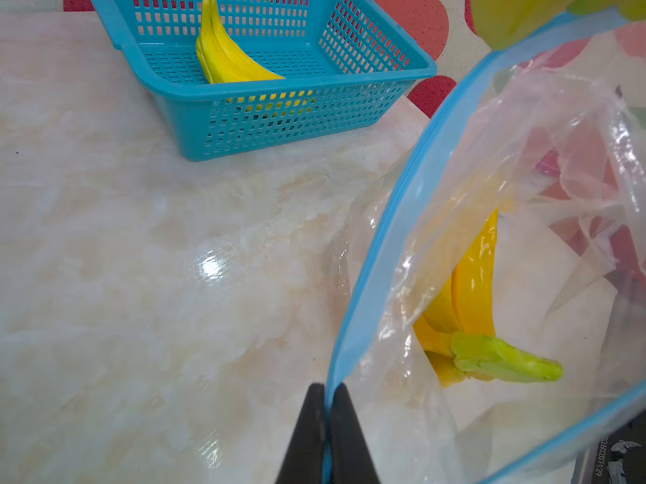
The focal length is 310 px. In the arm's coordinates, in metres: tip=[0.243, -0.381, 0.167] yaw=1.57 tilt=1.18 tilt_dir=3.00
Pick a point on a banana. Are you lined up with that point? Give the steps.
Banana: pixel (227, 65)
Where the gripper would land, going straight down: (254, 449)
Error right in the picture ≈ -0.091 m
Error up in the picture ≈ 0.349 m
Picture right, in the arm's axes = (cos(yaw), sin(yaw)) = (cos(1.57), sin(1.57)) = (0.001, 1.000)
Picture up, in the arm's axes = (-sin(yaw), cos(yaw)) = (-1.000, 0.001)
Move = error right × picture right + error up × picture up = -0.091 × (0.001, 1.000) + 0.349 × (-1.000, 0.001) = (-0.349, -0.091) m
Goal = tip + move = (0.243, -0.381) + (-0.349, -0.091) = (-0.106, -0.472) m
Distance to move = √((-0.349)² + (-0.091)²) = 0.361 m
Lined up (within 0.02 m)? 0.361 ≥ 0.02, so no
